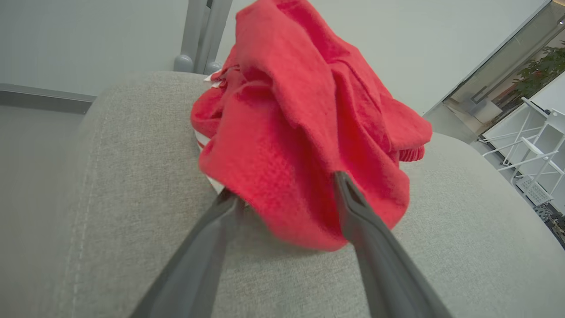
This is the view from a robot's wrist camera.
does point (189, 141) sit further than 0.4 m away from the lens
no
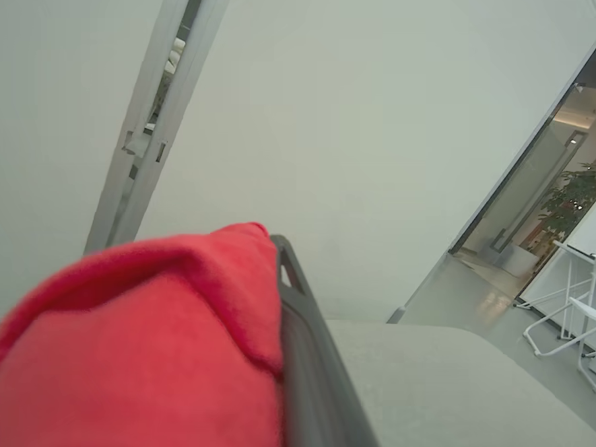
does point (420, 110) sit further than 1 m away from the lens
no
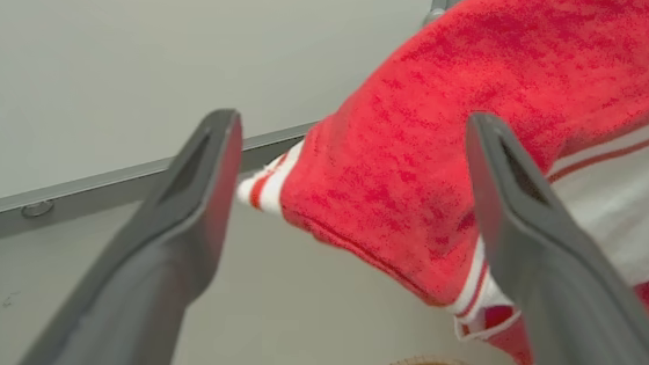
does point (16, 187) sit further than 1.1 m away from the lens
no
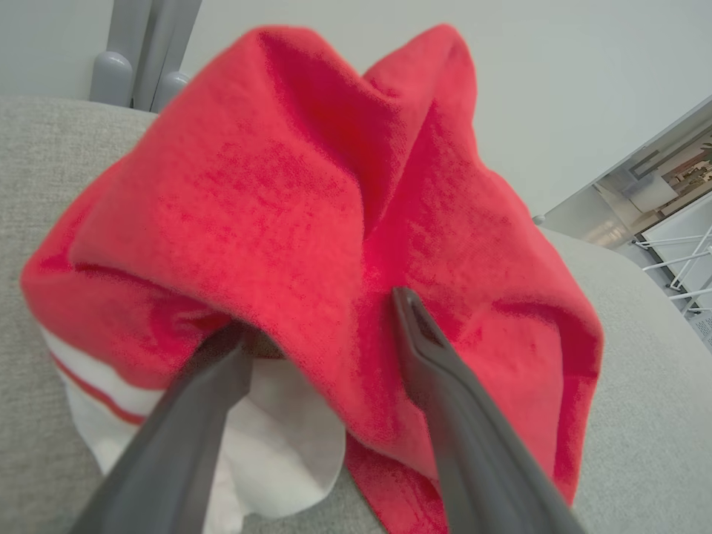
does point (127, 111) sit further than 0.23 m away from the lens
no
